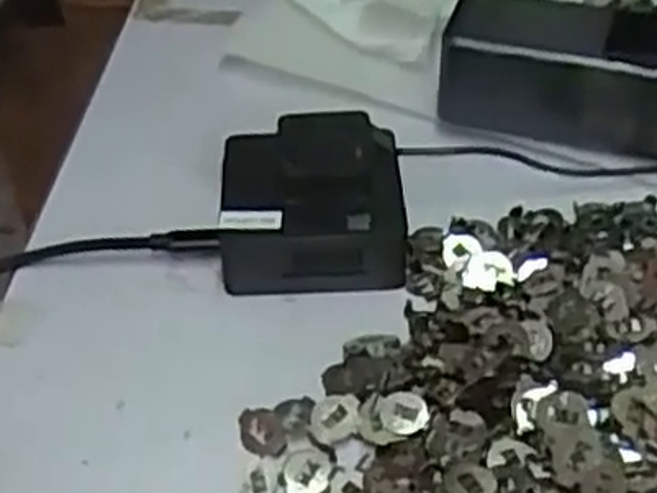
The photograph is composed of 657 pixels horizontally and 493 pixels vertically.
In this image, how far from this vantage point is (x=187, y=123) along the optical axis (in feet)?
2.10

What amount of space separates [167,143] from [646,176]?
1.028 feet

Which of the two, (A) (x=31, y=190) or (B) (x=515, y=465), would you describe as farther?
(A) (x=31, y=190)

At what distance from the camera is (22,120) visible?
4.926 ft

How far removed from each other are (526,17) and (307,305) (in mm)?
190

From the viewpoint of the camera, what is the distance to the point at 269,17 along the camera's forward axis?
600mm

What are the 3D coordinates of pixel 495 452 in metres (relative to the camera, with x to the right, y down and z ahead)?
(0.057, 0.070, 0.359)

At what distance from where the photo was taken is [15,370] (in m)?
0.41

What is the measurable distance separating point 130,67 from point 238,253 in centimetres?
25.6

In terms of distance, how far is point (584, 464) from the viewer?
1.125 ft

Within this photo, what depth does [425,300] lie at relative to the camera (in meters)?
0.43

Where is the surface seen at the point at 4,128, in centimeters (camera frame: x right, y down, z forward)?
(-48.5, -17.6, 154.4)

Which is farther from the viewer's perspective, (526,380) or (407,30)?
(407,30)

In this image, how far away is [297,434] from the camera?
382 mm

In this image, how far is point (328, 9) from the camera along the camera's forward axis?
56.9 cm

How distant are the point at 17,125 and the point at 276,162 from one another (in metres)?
1.16

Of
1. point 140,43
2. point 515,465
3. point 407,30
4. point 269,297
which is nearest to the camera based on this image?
point 515,465

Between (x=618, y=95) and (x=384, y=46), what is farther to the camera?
(x=384, y=46)

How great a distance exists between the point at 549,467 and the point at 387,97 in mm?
249

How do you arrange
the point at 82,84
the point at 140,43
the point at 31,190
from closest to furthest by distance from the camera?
the point at 140,43 → the point at 82,84 → the point at 31,190

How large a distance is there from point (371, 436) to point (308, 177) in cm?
11.5

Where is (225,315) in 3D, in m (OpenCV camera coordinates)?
(-0.043, 0.029, 0.434)

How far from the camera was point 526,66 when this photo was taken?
1.566 feet
